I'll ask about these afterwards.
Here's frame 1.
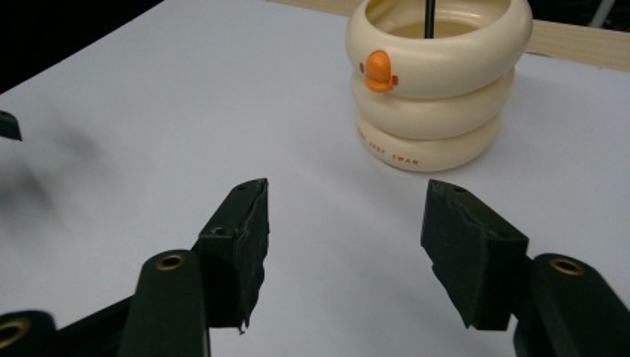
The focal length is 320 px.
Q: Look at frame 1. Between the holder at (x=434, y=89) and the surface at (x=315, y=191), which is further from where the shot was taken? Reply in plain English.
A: Seen from the camera, of the surface at (x=315, y=191) and the holder at (x=434, y=89) the further one is the surface at (x=315, y=191).
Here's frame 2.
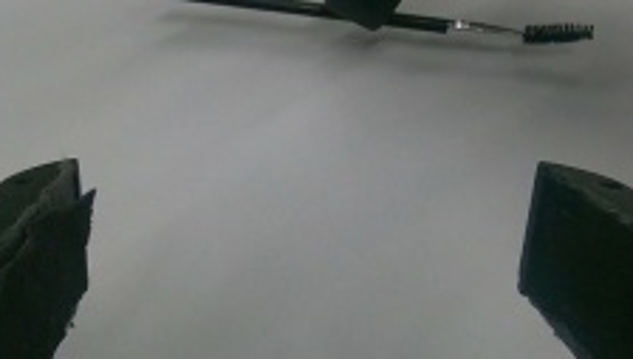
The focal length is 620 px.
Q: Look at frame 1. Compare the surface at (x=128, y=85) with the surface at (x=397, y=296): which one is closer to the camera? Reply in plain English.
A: Of the surface at (x=397, y=296) and the surface at (x=128, y=85), the one nearer the lens is the surface at (x=397, y=296).
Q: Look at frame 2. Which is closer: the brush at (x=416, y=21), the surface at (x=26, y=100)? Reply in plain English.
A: For the brush at (x=416, y=21) versus the surface at (x=26, y=100), closer to the camera is the surface at (x=26, y=100).
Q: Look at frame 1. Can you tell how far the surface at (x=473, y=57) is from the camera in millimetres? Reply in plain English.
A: The camera sees the surface at (x=473, y=57) at a depth of 160 millimeters.
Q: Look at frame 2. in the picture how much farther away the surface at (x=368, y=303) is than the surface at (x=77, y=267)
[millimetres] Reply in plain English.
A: From the camera, the surface at (x=368, y=303) is more distant than the surface at (x=77, y=267) by 92 millimeters.
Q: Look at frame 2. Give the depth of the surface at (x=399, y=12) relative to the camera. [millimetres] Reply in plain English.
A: Along the camera's viewing axis, the surface at (x=399, y=12) is 279 millimeters out.
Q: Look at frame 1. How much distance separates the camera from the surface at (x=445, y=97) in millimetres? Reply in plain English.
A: The distance from the camera to the surface at (x=445, y=97) is 178 millimeters.
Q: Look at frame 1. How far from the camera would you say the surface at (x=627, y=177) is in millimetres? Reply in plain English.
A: The distance between the camera and the surface at (x=627, y=177) comes out to 198 millimeters.
